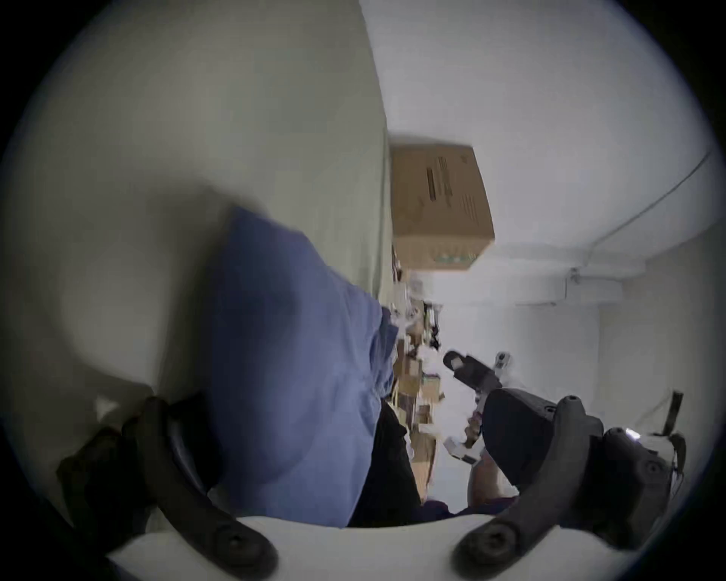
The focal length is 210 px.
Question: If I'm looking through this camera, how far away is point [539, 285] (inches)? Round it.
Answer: 100 inches.

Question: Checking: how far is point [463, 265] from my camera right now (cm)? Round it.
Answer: 127 centimeters.

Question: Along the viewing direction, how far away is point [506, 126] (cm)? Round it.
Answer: 75 centimeters.

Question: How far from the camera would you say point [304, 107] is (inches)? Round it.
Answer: 6 inches.

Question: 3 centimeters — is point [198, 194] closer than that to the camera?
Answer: No.

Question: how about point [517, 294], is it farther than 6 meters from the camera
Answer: No.

